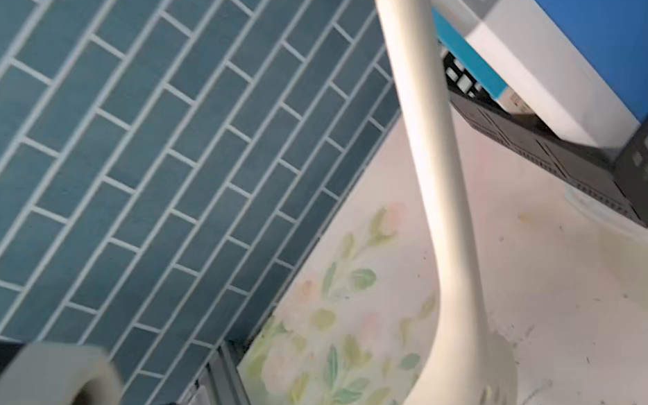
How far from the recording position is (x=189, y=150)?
651mm

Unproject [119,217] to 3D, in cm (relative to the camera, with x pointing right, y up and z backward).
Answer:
(-24.2, -1.8, -65.1)

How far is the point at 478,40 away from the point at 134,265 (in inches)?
21.09

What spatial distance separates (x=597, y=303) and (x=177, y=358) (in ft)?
1.99

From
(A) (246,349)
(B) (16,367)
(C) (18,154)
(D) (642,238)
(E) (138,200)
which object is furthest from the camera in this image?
(A) (246,349)

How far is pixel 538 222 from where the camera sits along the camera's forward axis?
1.361 ft

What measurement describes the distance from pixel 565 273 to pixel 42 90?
0.56 m

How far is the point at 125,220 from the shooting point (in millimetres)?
654

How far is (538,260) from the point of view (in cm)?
39.8

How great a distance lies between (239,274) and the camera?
73.9 centimetres

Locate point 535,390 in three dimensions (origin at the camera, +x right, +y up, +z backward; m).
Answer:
(0.173, -0.144, -0.352)

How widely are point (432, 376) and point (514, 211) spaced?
32.2 centimetres

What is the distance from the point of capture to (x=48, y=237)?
2.066ft

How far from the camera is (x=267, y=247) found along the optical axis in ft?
2.43

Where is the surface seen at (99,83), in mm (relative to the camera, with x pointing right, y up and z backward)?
(-238, 123, -590)

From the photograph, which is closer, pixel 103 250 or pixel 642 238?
pixel 642 238

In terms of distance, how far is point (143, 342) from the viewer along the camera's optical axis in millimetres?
722

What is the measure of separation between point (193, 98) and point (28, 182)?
19.1cm

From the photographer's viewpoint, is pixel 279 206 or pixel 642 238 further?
pixel 279 206

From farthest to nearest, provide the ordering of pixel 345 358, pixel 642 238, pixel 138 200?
pixel 138 200 → pixel 345 358 → pixel 642 238

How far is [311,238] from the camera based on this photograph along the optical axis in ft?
2.50

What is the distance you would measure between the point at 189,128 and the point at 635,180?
51.8cm

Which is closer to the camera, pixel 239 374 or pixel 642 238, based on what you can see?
pixel 642 238
